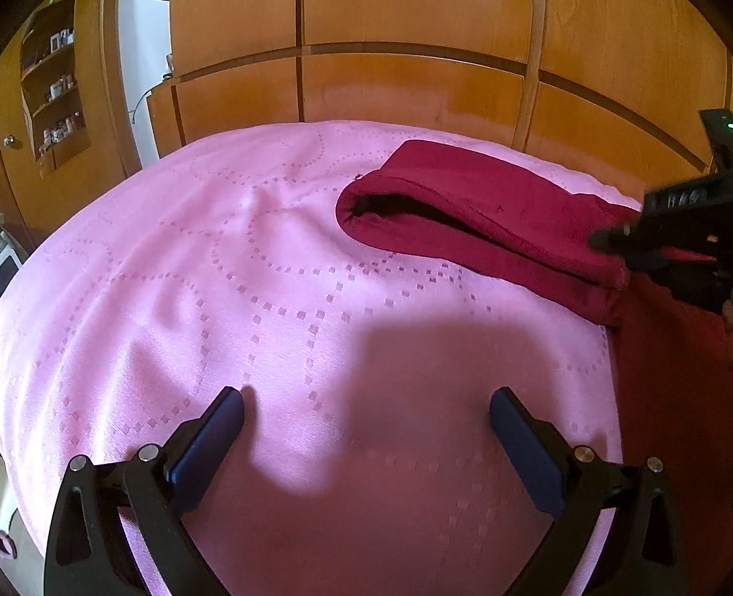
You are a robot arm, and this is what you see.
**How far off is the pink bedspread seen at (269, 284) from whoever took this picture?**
about 14.3 centimetres

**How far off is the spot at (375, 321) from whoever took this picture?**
about 13.2 centimetres

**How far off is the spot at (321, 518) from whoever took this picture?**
about 7.5 centimetres

